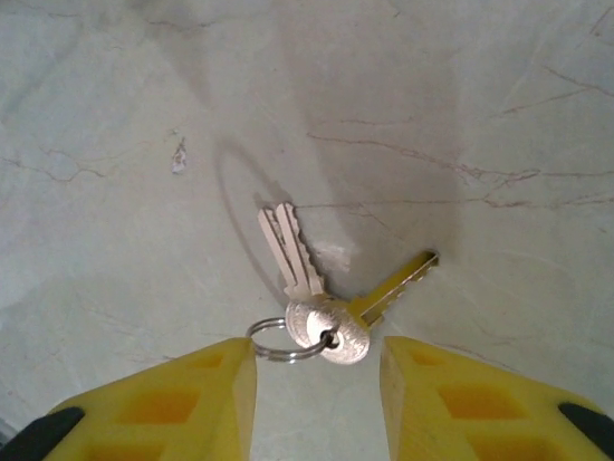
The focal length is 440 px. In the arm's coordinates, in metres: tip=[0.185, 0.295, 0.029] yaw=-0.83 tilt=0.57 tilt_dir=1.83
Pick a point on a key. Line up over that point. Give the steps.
Key: at (290, 249)
Spot straight below the gripper: (335, 341)
Gap right in the picture ≈ -0.018 m
Gap up in the picture ≈ 0.016 m
Picture right, in the arm's axes = (cos(yaw), sin(yaw)) = (cos(-0.83), sin(-0.83)) = (0.675, -0.738)
Picture up, in the arm's axes = (-sin(yaw), cos(yaw)) = (0.738, 0.675)
Move = gap right × picture right + gap up × picture up = -0.018 × (0.675, -0.738) + 0.016 × (0.738, 0.675) = (0.000, 0.024) m
Target = tip + move = (0.185, 0.295) + (0.000, 0.024) = (0.185, 0.319) m
Length of the move = √(0.000² + 0.024²) = 0.024 m
Lined up to begin with (within 0.02 m)? 0.024 ≥ 0.02, so no
